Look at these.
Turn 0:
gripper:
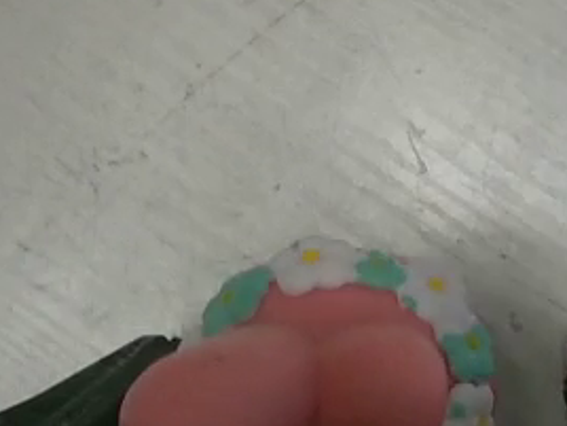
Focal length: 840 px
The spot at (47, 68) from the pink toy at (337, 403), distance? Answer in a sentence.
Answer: The distance is about 110 mm.
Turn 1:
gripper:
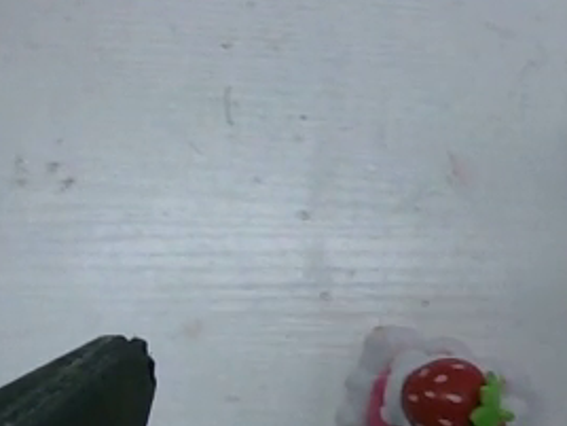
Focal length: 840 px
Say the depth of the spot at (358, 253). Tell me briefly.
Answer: Estimated at 269 mm.
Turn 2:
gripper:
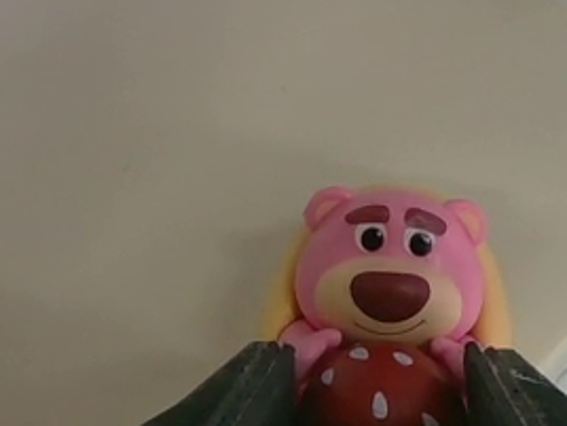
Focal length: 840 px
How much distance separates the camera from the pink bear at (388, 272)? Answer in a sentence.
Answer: It's 144 mm away.
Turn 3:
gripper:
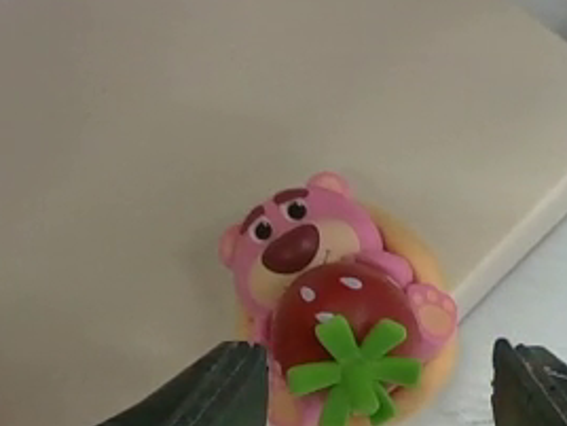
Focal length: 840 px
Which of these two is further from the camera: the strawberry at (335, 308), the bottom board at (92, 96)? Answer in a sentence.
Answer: The bottom board is the farther one.
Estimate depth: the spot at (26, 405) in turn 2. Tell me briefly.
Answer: Depth: 225 mm.
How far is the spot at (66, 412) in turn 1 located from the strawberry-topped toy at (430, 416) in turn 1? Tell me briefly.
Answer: Roughly 101 mm in a straight line.
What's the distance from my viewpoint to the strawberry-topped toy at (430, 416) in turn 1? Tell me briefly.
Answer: Around 191 mm.
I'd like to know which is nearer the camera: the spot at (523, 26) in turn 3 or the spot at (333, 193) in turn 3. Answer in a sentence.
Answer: Pretty sure it's the spot at (333, 193) in turn 3.
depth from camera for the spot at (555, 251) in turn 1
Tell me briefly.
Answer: Approximately 259 mm.
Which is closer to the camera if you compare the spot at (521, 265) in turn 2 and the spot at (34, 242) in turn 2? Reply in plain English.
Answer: The spot at (521, 265) in turn 2, by the look of it.
